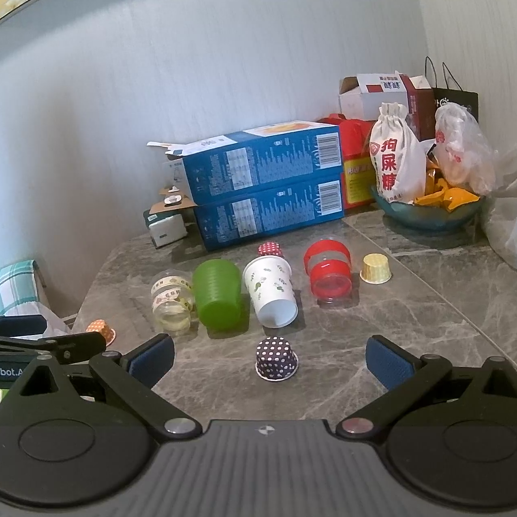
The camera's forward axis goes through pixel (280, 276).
Query: Write the position of the green cup relative to the camera as x, y, z, in cm, using the axes x forward, y left, z up.
Result: (40.4, 7.3, -1.7)
